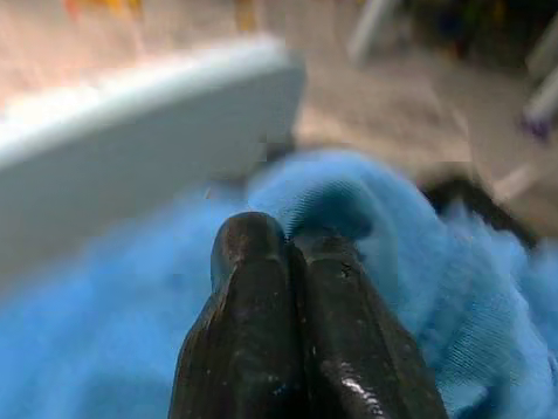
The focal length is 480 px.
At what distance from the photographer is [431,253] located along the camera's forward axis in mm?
99

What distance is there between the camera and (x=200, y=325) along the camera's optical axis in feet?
0.22

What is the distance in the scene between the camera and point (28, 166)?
0.24 m

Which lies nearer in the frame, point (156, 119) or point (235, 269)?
point (235, 269)

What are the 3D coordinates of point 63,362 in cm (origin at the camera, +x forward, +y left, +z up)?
(10.6, 5.0, -3.5)

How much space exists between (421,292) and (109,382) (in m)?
0.07

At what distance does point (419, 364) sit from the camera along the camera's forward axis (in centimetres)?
6.4

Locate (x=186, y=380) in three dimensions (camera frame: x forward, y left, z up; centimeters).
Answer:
(6.0, 1.2, -2.2)

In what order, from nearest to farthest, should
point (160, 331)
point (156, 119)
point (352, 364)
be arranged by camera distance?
1. point (352, 364)
2. point (160, 331)
3. point (156, 119)

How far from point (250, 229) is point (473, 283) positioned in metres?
0.05

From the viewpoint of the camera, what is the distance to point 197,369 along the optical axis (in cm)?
6.0

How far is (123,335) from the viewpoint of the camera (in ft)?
0.35

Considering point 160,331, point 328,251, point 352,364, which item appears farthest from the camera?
point 160,331

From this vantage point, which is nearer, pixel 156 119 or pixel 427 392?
pixel 427 392

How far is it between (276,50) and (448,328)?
0.981ft

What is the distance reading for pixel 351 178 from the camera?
0.320 feet

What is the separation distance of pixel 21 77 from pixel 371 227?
4.066ft

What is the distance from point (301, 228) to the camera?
96 mm

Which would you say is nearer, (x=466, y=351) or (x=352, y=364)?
(x=352, y=364)

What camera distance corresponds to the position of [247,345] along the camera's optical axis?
0.06 metres

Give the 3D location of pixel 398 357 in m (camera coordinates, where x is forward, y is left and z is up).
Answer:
(0.062, -0.015, -0.019)

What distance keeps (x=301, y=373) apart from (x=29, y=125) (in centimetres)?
22.8

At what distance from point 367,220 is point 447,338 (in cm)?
2.8
